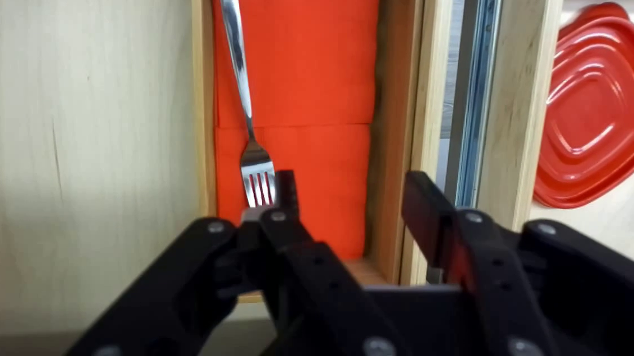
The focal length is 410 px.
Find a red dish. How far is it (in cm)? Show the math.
Location: (586, 103)
Edge pixels: (579, 206), (611, 3)
Size in the image = √((611 − 579)² + (206 − 3)²) = 206 px
Physical size ≈ 18.4 cm
Distance from the camera = focal length × physical size ÷ size in the image = 410 × 18.4 ÷ 206 = 36.6 cm
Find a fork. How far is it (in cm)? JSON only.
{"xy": [243, 84], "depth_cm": 30.9}
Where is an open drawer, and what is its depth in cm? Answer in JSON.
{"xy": [73, 120], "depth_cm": 32.7}
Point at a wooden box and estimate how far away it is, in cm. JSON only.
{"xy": [199, 92], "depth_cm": 27.6}
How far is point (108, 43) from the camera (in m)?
0.316
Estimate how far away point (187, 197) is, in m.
0.353
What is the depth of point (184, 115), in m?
0.337
